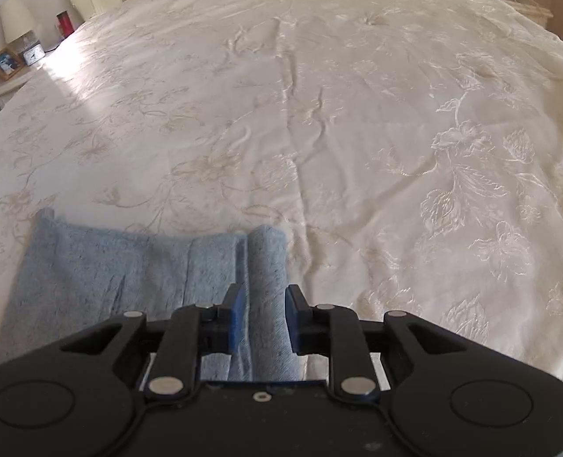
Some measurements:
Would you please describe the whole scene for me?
A black two-fingered gripper reaches in from the bottom of the view, near a piece of blue-grey fabric. The fabric lies on a large cream cover decorated with flowers and leaves. A few small items, including something red, are visible in the top left corner, near a bright patch of light.
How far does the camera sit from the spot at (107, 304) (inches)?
About 10.5 inches.
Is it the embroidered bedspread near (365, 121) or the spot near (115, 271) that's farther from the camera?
The embroidered bedspread is the farther one.
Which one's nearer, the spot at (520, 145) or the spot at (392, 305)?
The spot at (392, 305) is nearer.
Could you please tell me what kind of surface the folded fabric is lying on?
It is lying on a wide, pale fabric cover with a floral pattern, which looks like a bedspread.
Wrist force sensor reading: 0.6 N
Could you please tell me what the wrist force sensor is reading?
0.6 N
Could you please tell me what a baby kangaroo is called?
A joey
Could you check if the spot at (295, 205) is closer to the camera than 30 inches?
yep
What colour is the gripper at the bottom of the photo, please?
Mostly black
